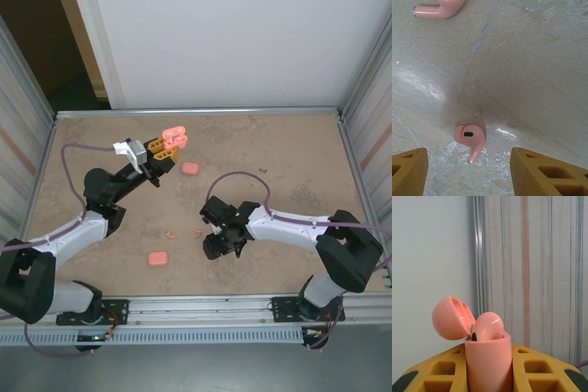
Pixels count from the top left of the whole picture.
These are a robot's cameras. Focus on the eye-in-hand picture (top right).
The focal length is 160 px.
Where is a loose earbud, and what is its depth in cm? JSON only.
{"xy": [470, 140], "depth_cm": 11.0}
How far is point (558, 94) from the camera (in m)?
0.10
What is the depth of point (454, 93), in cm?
11.2
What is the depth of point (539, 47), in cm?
9.4
